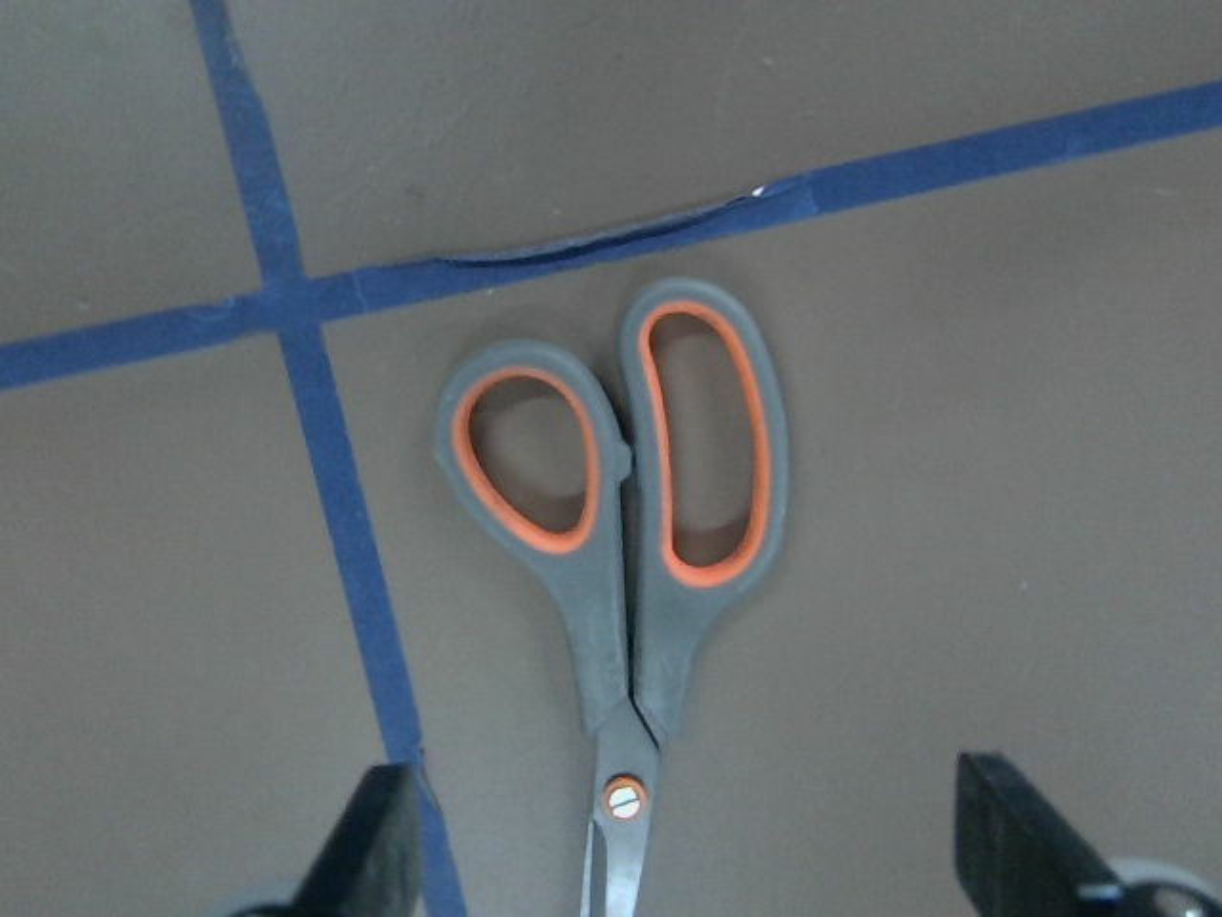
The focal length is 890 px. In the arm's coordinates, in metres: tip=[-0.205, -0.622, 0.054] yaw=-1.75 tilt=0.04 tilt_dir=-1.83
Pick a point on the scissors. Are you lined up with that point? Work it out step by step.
Scissors: pixel (631, 692)
Where the gripper would land: (658, 686)
Offset right in the picture ≈ -0.007 m
Offset up in the picture ≈ -0.002 m
Picture right, in the arm's axes = (cos(yaw), sin(yaw)) = (cos(-1.75), sin(-1.75)) = (-0.178, -0.984)
Picture up, in the arm's axes = (-sin(yaw), cos(yaw)) = (0.984, -0.178)
Move = offset right × picture right + offset up × picture up = -0.007 × (-0.178, -0.984) + (-0.002) × (0.984, -0.178) = (-0.001, 0.007) m
Target = tip + move = (-0.205, -0.622) + (-0.001, 0.007) = (-0.206, -0.615) m
Length of the move = √((-0.001)² + 0.007²) = 0.007 m
Lined up (within 0.02 m)? 0.007 < 0.02, so yes
